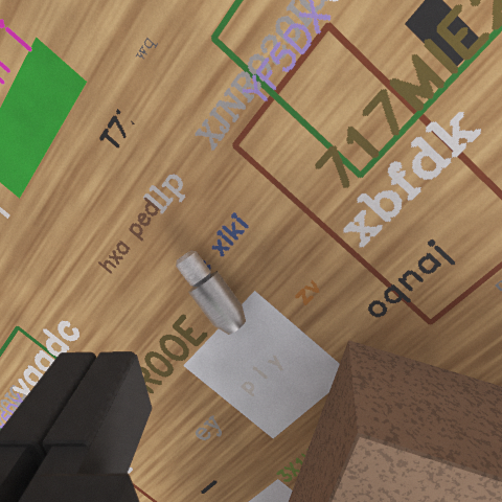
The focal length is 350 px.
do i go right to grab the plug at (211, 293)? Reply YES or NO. YES
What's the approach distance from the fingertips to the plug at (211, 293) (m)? Something like 0.050 metres.
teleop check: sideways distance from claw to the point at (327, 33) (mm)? Looks like 66 millimetres to the right.
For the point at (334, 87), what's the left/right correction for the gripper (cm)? My estimate is 6.9 centimetres to the right.
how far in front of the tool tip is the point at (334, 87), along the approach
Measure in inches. Still 2.9 inches.
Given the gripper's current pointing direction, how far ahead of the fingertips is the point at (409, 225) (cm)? Close to 5.9 centimetres.
